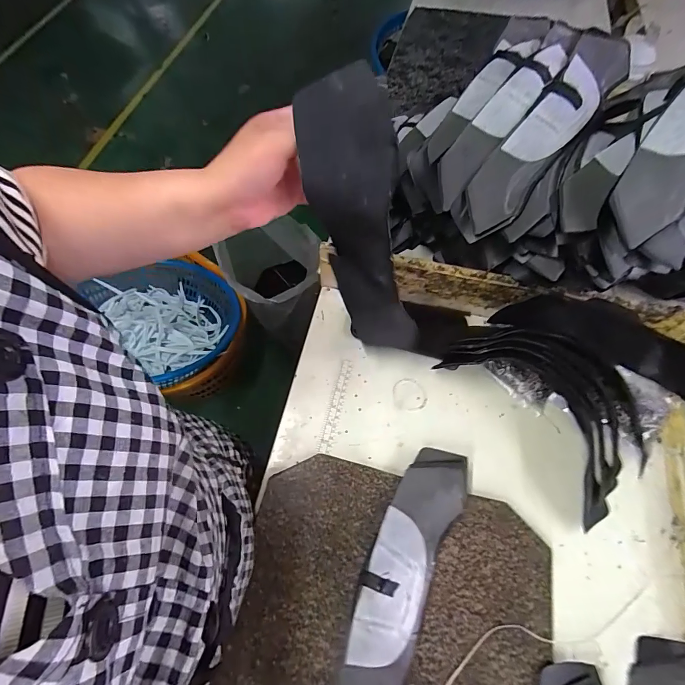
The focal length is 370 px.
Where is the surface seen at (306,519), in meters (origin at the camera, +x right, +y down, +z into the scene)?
(-0.044, 0.212, 0.439)

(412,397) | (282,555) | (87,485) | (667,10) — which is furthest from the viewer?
(667,10)

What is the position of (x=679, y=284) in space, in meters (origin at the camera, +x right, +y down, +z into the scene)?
(0.523, -0.090, 0.577)

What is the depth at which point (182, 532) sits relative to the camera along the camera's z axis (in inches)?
10.03

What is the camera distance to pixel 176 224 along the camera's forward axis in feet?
0.984

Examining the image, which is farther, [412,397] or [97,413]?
[412,397]

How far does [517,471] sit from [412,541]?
180 millimetres

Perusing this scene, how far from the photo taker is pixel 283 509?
44.4 centimetres

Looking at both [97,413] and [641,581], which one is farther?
[641,581]

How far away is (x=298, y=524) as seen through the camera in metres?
0.436

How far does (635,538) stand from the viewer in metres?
0.448

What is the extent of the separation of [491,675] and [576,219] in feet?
1.647

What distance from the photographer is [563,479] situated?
479 mm

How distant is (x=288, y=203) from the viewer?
0.332m

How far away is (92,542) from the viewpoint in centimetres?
18.3

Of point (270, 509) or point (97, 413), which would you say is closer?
point (97, 413)

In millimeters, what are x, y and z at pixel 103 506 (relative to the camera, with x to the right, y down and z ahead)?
(-127, 87, 193)

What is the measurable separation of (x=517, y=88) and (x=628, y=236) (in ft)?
0.699

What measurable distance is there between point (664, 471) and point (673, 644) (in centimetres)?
19.0

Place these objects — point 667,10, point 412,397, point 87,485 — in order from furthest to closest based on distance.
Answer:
point 667,10 → point 412,397 → point 87,485

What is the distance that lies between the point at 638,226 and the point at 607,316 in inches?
5.49

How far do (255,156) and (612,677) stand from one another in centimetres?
60.9

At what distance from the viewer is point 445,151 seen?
18.45 inches
